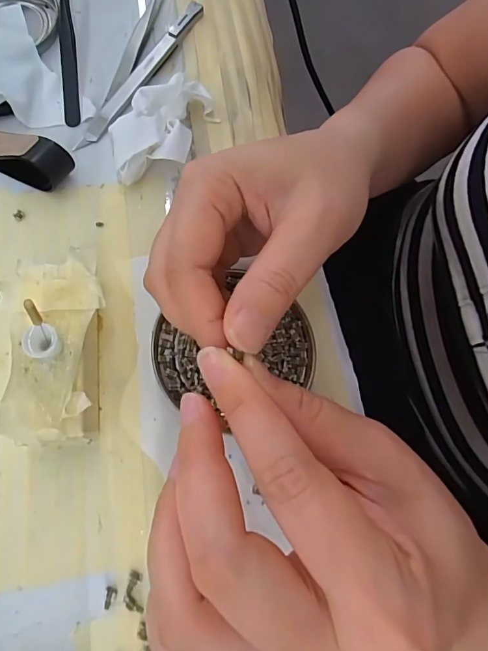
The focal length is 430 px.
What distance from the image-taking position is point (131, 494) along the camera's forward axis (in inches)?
8.49

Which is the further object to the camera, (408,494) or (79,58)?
(79,58)

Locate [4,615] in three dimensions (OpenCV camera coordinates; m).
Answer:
(-0.105, 0.119, 0.203)

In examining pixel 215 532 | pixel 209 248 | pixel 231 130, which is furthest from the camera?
pixel 231 130

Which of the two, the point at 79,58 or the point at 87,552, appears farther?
the point at 79,58

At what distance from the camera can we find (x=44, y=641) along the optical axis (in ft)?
0.667

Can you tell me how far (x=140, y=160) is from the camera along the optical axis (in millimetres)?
231

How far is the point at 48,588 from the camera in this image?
0.206 meters

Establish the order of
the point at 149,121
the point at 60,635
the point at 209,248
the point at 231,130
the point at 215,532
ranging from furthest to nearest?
the point at 231,130 → the point at 149,121 → the point at 60,635 → the point at 209,248 → the point at 215,532

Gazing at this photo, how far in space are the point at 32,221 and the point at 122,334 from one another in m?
0.088

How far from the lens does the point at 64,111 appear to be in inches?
9.78

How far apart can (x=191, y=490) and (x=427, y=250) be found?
248 millimetres

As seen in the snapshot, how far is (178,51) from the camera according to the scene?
0.264m

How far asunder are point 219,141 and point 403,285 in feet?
0.543

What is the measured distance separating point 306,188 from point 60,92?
0.198m

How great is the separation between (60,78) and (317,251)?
225 mm

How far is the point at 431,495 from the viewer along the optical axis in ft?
0.535

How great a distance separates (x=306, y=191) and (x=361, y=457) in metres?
0.093

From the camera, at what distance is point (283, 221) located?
6.38 inches

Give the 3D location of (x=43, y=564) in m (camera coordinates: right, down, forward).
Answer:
(-0.091, 0.100, 0.207)

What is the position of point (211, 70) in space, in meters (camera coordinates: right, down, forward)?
(-0.022, -0.174, 0.261)

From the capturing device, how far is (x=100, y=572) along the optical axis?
0.210 meters

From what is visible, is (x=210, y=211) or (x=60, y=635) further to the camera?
(x=60, y=635)
